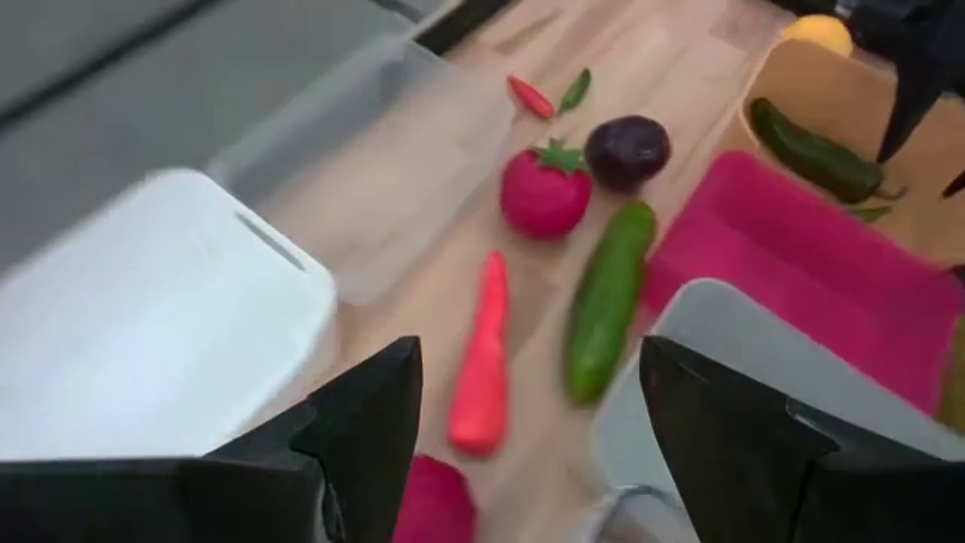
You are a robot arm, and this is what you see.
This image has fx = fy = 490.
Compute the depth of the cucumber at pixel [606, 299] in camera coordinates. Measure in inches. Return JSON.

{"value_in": 12.8}

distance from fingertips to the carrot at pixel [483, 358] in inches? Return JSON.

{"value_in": 7.9}

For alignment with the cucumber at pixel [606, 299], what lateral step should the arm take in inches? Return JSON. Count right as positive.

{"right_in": 2.7}

